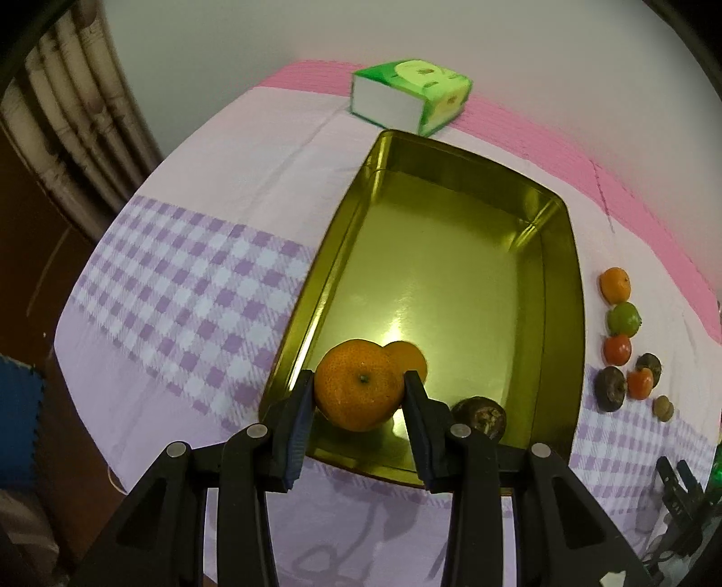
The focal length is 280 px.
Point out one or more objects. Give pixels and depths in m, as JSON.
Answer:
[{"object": "dark fruit", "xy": [479, 416], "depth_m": 0.145}]

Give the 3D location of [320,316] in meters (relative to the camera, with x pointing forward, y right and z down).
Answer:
(0.183, -0.026, 0.006)

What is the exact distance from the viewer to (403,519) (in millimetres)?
140

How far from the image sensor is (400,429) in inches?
6.36

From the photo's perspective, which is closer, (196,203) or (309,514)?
(309,514)

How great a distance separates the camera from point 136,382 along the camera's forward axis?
0.16m

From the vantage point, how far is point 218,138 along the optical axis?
256mm

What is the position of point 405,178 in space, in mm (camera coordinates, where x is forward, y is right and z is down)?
(235, 43, -118)

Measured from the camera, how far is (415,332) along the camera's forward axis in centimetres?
18.5

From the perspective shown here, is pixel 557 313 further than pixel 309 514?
Yes

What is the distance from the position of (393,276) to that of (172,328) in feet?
0.56

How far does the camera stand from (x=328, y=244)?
0.517 ft

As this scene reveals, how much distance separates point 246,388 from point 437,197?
218 mm

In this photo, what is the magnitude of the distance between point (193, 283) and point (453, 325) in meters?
0.20

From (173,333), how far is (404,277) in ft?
0.58

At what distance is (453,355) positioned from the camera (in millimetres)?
181

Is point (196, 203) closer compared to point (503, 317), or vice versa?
point (503, 317)

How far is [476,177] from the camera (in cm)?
21.0
